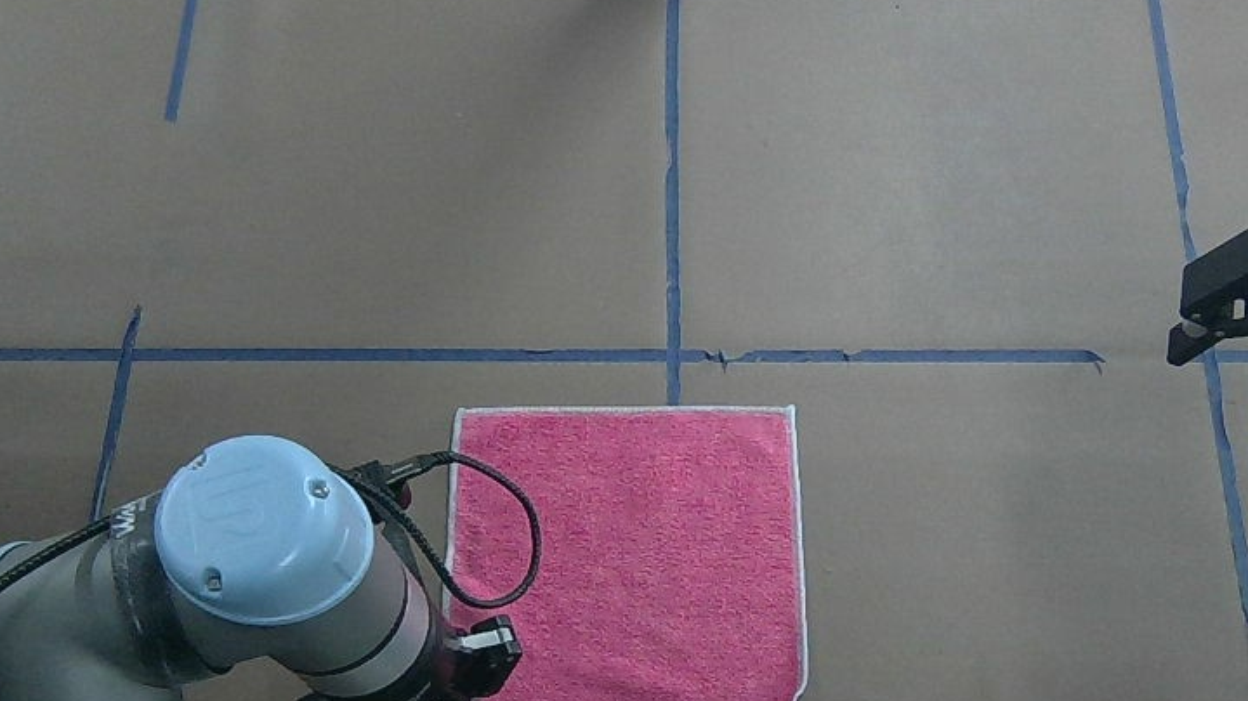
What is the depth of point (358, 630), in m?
0.54
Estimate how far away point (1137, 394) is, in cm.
89.2
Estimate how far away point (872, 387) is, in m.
0.89
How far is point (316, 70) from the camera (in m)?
0.98
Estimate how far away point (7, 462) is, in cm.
86.0
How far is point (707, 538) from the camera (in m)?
0.84
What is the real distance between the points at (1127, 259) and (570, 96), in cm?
45.8
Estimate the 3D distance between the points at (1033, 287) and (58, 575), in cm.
69.9
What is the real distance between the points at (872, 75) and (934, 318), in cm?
22.8
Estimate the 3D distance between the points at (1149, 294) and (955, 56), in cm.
25.4
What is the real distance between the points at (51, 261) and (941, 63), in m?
0.72
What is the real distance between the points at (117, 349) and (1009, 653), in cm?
67.7
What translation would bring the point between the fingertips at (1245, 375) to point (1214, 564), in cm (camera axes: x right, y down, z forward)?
6.1, 11.2, 18.5
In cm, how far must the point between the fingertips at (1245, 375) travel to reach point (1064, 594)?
22.5
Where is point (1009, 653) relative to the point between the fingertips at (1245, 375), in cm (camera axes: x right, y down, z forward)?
-8.6, 17.1, 16.3
